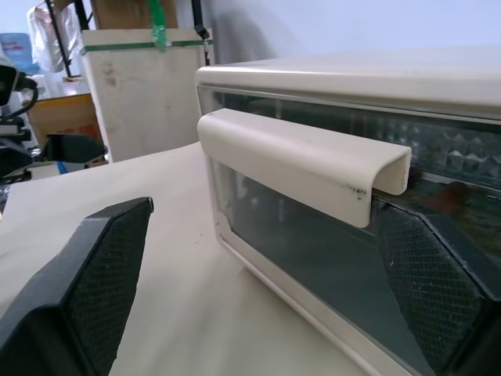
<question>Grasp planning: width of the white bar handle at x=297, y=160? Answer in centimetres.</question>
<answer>About 3.5 centimetres.</answer>
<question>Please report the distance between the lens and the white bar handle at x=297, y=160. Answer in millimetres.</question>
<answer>About 121 millimetres.</answer>
